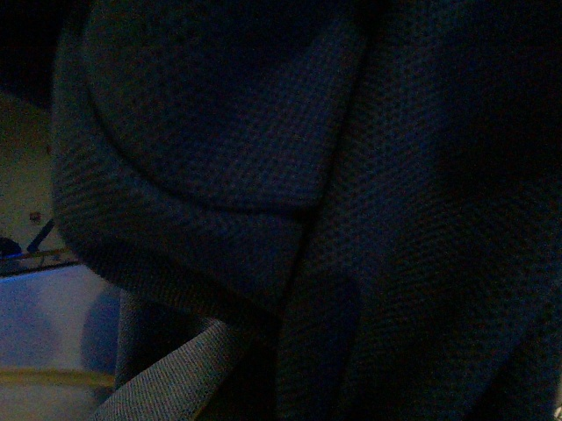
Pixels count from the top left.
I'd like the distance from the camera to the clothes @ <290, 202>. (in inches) Approximately 2.2 in.
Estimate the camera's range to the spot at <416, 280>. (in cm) That's 6.0 cm.
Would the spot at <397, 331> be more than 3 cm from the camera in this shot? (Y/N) Y.
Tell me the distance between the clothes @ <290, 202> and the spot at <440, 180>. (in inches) Around 1.0 in.
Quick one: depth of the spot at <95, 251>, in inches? Approximately 2.4 in.
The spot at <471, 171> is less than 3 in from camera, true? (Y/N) Y.
